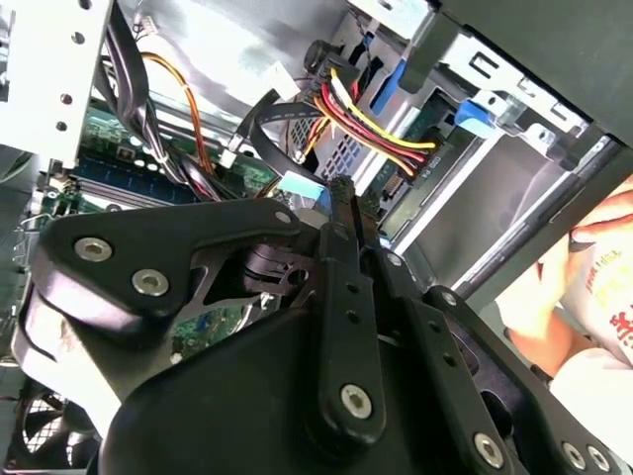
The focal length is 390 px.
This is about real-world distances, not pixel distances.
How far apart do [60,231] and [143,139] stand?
16.6 centimetres

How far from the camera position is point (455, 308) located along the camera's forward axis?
11.4 centimetres

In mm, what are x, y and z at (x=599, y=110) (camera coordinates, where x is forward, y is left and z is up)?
(154, -113, 50)

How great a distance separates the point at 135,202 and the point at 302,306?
242 mm

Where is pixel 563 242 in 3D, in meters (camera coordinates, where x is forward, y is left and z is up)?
(0.390, -0.249, -0.007)

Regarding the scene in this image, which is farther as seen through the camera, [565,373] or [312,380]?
[565,373]

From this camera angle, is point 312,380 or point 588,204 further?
point 588,204

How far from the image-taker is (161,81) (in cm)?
27.4

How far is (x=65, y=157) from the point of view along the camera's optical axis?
136 millimetres

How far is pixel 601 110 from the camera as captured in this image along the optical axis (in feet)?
0.51

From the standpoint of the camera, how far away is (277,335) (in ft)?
0.26

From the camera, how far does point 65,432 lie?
1.023 feet

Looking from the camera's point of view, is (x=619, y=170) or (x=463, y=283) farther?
(x=463, y=283)

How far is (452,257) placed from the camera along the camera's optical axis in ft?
0.84

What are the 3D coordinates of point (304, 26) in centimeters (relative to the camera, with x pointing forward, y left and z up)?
(27.0, 0.7, 14.5)

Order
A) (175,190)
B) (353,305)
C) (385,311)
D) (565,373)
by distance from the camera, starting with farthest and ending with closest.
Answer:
(565,373), (175,190), (385,311), (353,305)

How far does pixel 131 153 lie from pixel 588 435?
0.961ft

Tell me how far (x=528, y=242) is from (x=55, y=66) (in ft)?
0.69

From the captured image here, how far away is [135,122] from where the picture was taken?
8.16 inches

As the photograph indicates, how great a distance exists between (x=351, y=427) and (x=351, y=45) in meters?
0.24

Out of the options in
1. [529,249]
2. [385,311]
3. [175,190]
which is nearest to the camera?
[385,311]

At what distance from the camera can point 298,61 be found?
0.28 meters
